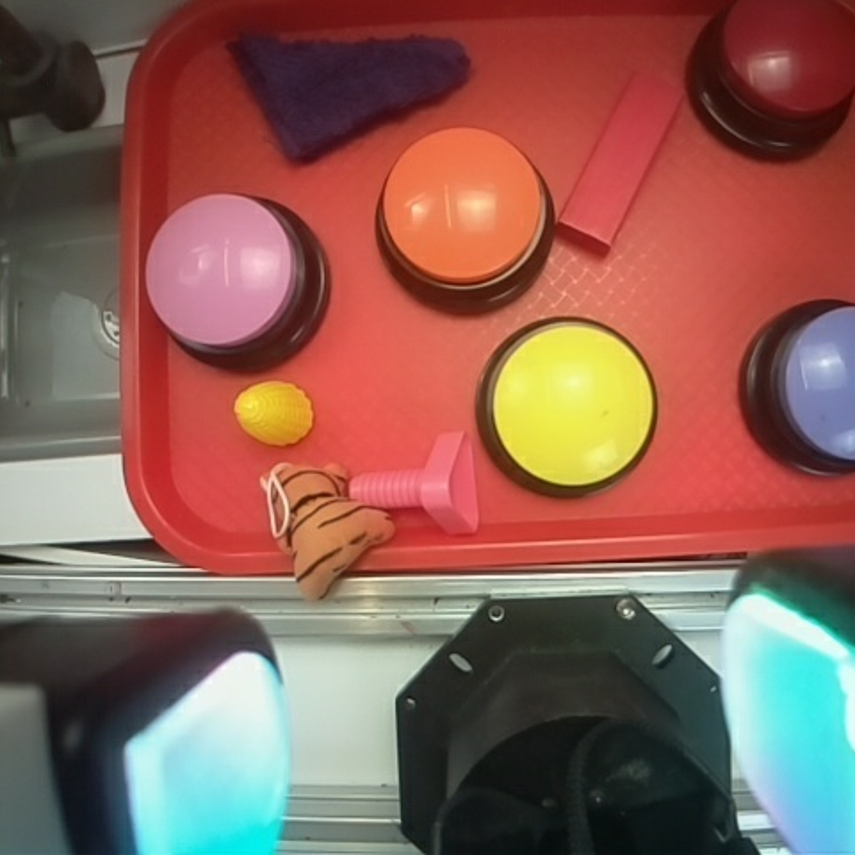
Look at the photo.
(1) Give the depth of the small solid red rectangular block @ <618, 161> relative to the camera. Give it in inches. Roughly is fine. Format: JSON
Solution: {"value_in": 12}
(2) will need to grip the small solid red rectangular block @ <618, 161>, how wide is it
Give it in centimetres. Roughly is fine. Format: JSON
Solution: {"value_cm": 3}
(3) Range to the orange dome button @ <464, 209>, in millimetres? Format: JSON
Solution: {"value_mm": 273}
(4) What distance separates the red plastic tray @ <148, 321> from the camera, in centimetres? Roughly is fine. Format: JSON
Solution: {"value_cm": 29}
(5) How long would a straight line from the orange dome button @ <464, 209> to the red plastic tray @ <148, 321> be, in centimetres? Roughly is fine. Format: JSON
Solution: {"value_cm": 17}
